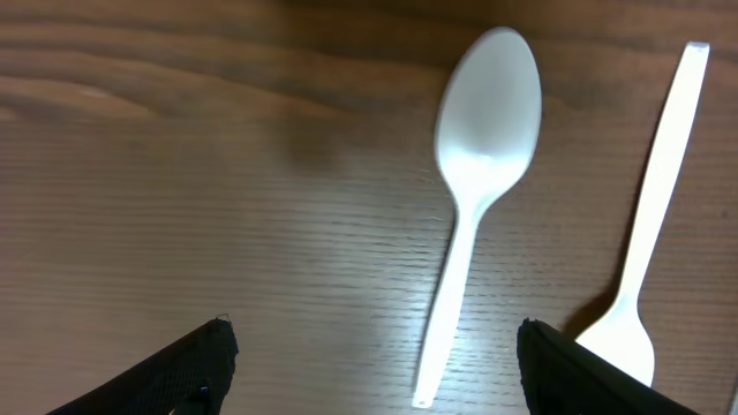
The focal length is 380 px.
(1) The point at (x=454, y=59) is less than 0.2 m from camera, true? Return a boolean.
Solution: True
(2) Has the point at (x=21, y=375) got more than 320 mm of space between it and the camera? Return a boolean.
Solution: False
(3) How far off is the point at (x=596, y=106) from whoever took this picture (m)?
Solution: 0.139 m
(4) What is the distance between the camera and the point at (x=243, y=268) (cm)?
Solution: 17.0 cm
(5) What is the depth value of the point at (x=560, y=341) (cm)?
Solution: 7.7 cm
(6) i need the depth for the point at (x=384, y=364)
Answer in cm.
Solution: 18.0 cm
